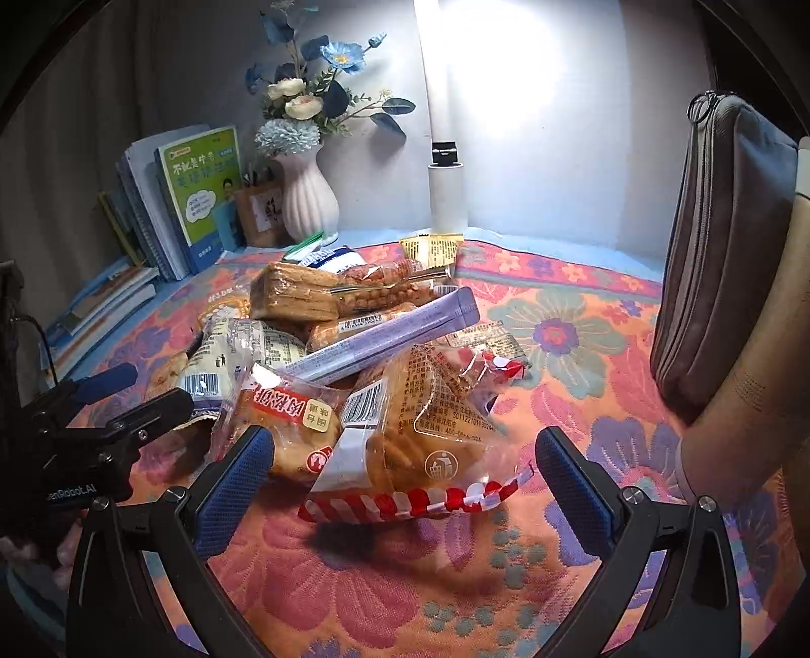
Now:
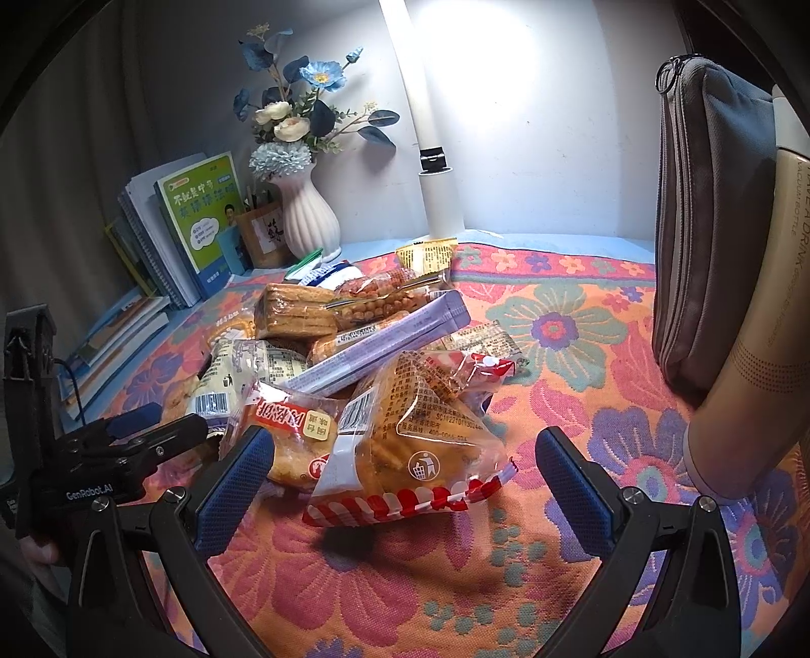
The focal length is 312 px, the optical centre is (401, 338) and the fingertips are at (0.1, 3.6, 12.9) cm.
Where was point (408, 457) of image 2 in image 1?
[422, 456]
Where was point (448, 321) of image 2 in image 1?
[457, 318]
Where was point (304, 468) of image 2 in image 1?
[301, 461]
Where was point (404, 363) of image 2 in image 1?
[417, 357]
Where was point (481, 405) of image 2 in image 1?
[485, 405]
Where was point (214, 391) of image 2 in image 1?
[205, 371]
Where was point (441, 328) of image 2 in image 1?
[450, 324]
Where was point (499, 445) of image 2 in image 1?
[509, 447]
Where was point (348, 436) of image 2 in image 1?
[357, 430]
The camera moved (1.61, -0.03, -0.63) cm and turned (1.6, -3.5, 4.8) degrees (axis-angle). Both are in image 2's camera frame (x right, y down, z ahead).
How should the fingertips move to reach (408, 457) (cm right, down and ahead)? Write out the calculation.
In image 1: (422, 456)
Lens distortion: small
Corrected for the turn = (422, 456) rotated by (-1.6, 3.5, -4.8) degrees = (452, 464)
Parallax in x = 452 − 408 = 44 px
Pixels from centre = 452 − 401 = 51 px
Depth = (focal length × move right − pixels from centre × move ahead) / parallax = (312 × 1.61 − 51 × (-0.63)) / 44 = (502.32 − (-32.13)) / 44 = 534.45 / 44 = 12.1 cm
Right of the camera ≈ 0.3 cm
Down from the camera ≈ 4.9 cm
From the fingertips = (right, down, depth) − fingertips = (0.3, 4.9, 12.1) − (0.1, 3.6, 12.9) = (0.2, 1.3, -0.8) cm
Between the fingers? maybe
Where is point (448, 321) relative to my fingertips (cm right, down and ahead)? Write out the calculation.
In image 1: (457, 318)
Lens distortion: small
Corrected for the turn = (457, 318) rotated by (-1.6, 3.5, -4.8) degrees = (475, 321)
Parallax in x = 475 − 448 = 27 px
Pixels from centre = 475 − 401 = 74 px
Depth = (focal length × move right − pixels from centre × move ahead) / parallax = (312 × 1.61 − 74 × (-0.63)) / 27 = (502.32 − (-46.62)) / 27 = 548.94 / 27 = 20.3 cm
Right of the camera = (x − centre x) × depth / focal length = (448 − 401) × 20.3 / 312 = 3.1 cm
Down from the camera = (y − centre y) × depth / focal length = (321 − 338) × 20.3 / 312 = -1.1 cm
From the fingertips = (right, down, depth) − fingertips = (3.1, -1.1, 20.3) − (0.1, 3.6, 12.9) = (3.0, -4.7, 7.4) cm
Between the fingers? no
